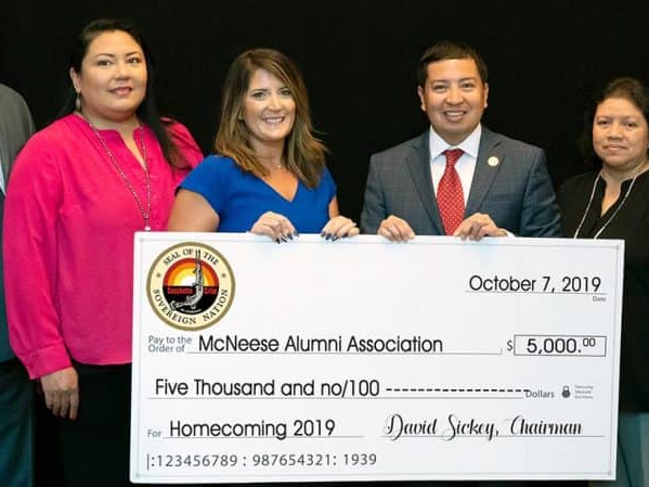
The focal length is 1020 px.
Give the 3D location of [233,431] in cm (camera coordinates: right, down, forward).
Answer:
(-23, 48, 263)

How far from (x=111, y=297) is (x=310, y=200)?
587 mm

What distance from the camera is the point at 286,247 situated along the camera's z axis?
8.58ft

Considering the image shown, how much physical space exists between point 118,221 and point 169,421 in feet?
1.78

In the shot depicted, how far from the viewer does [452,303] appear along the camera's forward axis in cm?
265

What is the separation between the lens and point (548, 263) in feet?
8.68

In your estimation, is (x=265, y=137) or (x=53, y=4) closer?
(x=265, y=137)

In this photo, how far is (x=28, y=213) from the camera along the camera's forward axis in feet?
8.88

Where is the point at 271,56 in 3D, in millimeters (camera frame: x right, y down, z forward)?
(-142, -498, 2744)

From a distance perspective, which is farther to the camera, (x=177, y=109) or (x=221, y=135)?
(x=177, y=109)

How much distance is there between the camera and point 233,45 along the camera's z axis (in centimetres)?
349

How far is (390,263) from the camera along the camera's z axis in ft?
8.65

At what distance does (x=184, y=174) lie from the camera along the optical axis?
2.92 m

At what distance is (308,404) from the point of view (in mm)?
2641

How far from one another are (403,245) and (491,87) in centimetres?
115

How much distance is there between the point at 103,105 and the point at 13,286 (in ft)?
1.75

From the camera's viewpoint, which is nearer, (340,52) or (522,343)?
(522,343)

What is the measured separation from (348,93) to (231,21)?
466mm

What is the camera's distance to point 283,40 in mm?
3497

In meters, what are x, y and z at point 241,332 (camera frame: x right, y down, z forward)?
(-0.21, 0.23, 2.62)

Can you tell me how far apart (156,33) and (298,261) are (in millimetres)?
1245
